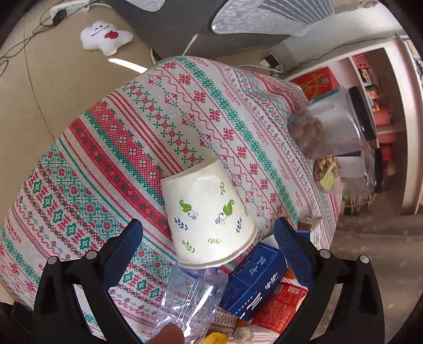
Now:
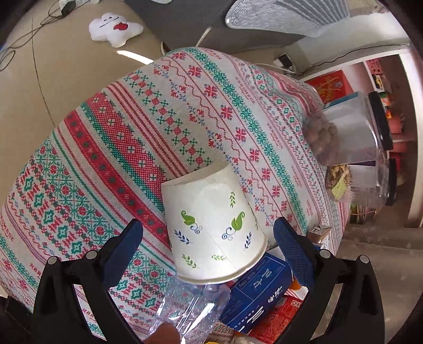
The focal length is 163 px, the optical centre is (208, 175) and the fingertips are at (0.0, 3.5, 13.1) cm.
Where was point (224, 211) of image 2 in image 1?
[216, 199]
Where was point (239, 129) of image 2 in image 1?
[227, 130]
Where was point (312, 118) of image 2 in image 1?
[297, 115]
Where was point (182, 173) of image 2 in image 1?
[177, 170]
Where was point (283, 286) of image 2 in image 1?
[278, 273]
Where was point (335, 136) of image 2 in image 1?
[320, 131]
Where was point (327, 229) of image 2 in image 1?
[318, 218]
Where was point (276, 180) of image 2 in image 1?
[263, 174]
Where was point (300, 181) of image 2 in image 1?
[288, 174]
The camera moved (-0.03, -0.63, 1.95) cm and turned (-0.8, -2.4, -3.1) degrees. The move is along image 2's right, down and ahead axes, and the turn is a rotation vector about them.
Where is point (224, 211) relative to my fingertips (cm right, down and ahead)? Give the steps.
Same point in image 1: (216, 199)
Lens distortion: small
Corrected for the turn = (216, 199) rotated by (0.8, 2.4, 3.1) degrees = (222, 197)
Disparity in y = 197 - 211 = -14 px
Pixels from centre = 197 - 175 = 22 px
Depth = (focal length * move down - pixels from centre * move ahead) / disparity = (163 * (-0.63) - 22 * 1.95) / (-14) = (-102.69 - 42.9) / (-14) = -145.59 / (-14) = 10.4 cm
Right of the camera = (x - centre x) * depth / focal length = (224 - 208) * 10.4 / 163 = 1.0 cm
Down from the camera = (y - centre y) * depth / focal length = (211 - 175) * 10.4 / 163 = 2.3 cm
From the fingertips = (right, down, depth) - fingertips = (1.0, 2.3, 10.4) - (0.0, 3.5, 13.1) = (1.0, -1.2, -2.7) cm
Between the fingers? maybe
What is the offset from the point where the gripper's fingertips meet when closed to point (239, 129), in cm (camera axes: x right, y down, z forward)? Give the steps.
Same point in image 1: (227, 130)
Lens distortion: small
Corrected for the turn = (227, 130) rotated by (0.8, 2.4, 3.1) degrees = (237, 129)
Disparity in x = 237 - 239 = -2 px, too small to triangulate
Estimated depth ≈ 17.2 cm
Right of the camera ≈ 3.5 cm
Down from the camera ≈ -5.0 cm
From the fingertips = (right, down, depth) - fingertips = (3.5, -5.0, 17.2) - (0.0, 3.5, 13.1) = (3.5, -8.5, 4.1) cm
Between the fingers? no
